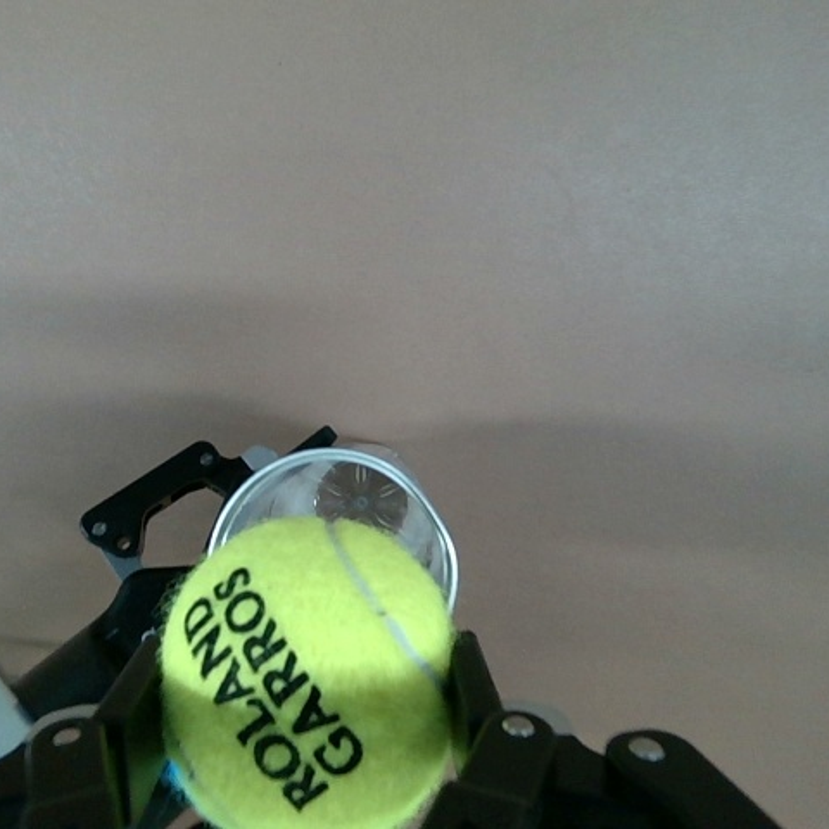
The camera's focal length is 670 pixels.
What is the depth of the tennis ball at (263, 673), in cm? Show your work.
Physical size ≈ 5.6 cm
Edges: (163, 673), (446, 673)
Apparent size = 446 - 163 = 283 px
Distance from the camera = focal length × physical size / apparent size = 670 × 5.6 / 283 = 13.3 cm
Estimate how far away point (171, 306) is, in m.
0.396
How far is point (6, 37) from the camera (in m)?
0.370
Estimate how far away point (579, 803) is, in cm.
10.1
